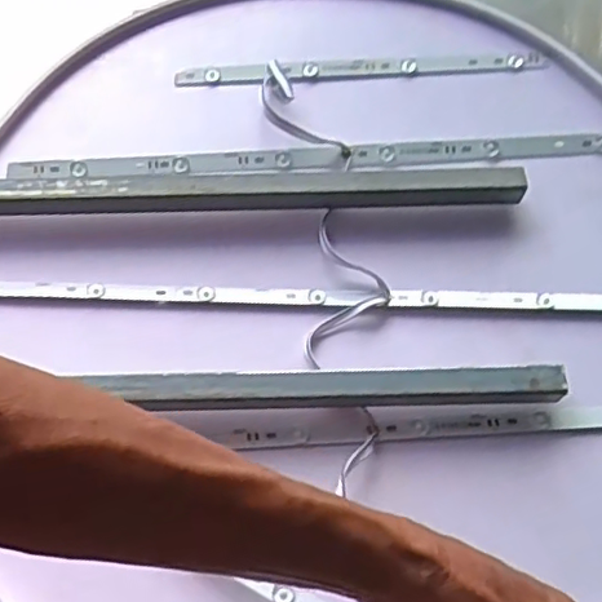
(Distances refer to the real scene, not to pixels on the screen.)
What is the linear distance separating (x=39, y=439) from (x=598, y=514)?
0.350m

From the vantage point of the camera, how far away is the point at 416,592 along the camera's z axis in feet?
1.047

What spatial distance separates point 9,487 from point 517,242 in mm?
400

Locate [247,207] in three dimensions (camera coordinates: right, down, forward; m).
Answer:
(-0.039, -0.066, 0.529)

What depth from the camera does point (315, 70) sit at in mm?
593

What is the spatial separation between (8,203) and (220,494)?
1.068 feet

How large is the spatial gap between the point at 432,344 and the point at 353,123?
0.674 ft

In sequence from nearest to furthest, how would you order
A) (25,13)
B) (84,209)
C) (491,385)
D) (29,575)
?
(29,575) → (491,385) → (84,209) → (25,13)

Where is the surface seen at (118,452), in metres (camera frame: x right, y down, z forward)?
(-0.070, 0.058, 0.275)

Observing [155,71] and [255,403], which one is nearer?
[255,403]

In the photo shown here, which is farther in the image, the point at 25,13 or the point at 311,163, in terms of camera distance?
the point at 25,13

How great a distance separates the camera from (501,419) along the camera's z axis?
48.4 centimetres

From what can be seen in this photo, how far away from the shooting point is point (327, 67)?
1.951 ft

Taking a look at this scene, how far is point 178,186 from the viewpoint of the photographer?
52.1 centimetres

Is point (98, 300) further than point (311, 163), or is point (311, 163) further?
point (311, 163)

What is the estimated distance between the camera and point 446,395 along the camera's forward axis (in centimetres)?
46.9

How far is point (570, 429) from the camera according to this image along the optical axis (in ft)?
1.591

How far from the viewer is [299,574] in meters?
0.317

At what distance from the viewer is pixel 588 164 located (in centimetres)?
57.0

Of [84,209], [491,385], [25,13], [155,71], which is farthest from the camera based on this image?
[25,13]

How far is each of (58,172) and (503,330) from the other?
33.8 cm

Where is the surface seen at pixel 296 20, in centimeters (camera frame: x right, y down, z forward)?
(-0.5, -21.9, 60.1)

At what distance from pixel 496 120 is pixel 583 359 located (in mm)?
210
